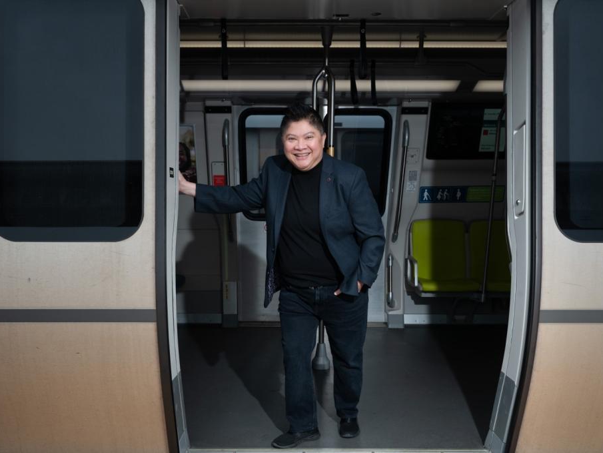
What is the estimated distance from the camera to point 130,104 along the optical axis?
276 cm

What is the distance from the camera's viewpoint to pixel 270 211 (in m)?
3.13

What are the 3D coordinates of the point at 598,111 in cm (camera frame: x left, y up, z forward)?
(-135, 52, 283)

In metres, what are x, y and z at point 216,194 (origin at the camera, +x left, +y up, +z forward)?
(0.45, 0.17, 3.20)

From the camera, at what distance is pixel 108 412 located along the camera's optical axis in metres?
2.87

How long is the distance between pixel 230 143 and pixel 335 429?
310cm

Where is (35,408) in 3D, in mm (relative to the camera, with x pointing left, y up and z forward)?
(1252, -857, 2871)

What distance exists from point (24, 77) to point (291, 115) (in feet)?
4.04

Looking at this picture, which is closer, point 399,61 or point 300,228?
point 300,228

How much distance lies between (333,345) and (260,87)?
280 cm

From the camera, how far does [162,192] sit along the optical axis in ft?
9.04

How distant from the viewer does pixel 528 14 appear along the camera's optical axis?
285 cm

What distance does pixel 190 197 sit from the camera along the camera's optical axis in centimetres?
586

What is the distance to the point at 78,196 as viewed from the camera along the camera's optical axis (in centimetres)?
277

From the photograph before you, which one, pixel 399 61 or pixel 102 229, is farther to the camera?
pixel 399 61

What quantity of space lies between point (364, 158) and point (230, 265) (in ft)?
5.38

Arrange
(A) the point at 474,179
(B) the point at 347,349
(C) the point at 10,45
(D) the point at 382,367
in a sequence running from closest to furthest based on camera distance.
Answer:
(C) the point at 10,45 → (B) the point at 347,349 → (D) the point at 382,367 → (A) the point at 474,179

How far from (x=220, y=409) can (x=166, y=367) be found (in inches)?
41.2

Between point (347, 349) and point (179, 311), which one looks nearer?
point (347, 349)

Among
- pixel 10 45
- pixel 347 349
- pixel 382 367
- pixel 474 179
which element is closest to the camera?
pixel 10 45

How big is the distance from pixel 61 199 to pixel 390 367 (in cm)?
283

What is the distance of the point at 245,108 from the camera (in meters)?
5.72

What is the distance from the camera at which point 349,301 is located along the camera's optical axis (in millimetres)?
3175
